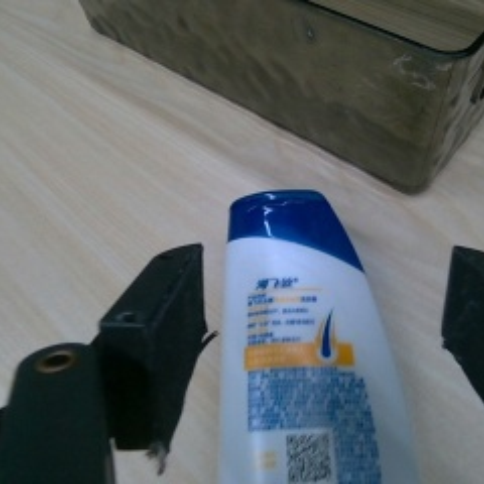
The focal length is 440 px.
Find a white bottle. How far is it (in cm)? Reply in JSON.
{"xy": [313, 412], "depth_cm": 12.8}
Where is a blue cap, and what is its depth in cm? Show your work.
Position in the image: (289, 216)
Edges: (233, 207), (345, 232)
Size in the image = sqrt((345 - 233)^2 + (232 - 207)^2) = 115 px
Real size ≈ 4.5 cm
Depth = focal length * real size / size in the image = 440 * 4.5 / 115 = 17.2 cm
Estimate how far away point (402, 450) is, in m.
0.13
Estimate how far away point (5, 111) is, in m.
0.27
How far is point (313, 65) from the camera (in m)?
0.18
